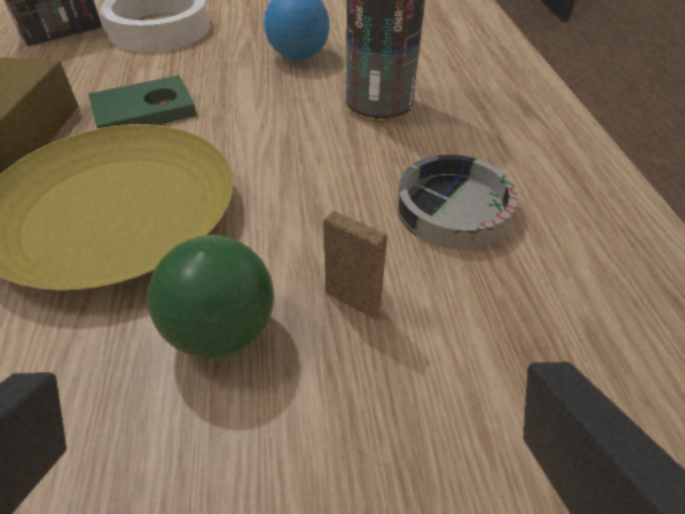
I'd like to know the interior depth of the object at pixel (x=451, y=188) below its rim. Approximately 0.013 m
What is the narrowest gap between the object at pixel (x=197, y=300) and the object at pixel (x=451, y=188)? Approximately 0.097 m
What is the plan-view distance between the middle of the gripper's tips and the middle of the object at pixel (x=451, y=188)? Approximately 0.204 m
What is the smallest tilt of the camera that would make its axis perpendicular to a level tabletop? Approximately 43°
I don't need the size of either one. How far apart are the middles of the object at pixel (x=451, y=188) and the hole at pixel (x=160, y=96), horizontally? Approximately 0.240 m
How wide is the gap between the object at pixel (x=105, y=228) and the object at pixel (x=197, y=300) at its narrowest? Approximately 0.016 m
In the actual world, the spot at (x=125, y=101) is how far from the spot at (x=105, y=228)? Approximately 0.133 m
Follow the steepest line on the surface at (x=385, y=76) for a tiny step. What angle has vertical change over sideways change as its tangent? Approximately 90°
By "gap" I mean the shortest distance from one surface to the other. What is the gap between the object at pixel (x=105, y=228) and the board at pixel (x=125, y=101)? Approximately 0.020 m
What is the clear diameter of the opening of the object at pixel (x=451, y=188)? Approximately 0.062 m
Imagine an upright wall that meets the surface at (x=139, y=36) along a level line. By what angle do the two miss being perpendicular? Approximately 90°
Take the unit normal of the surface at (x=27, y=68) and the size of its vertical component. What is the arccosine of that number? Approximately 0°
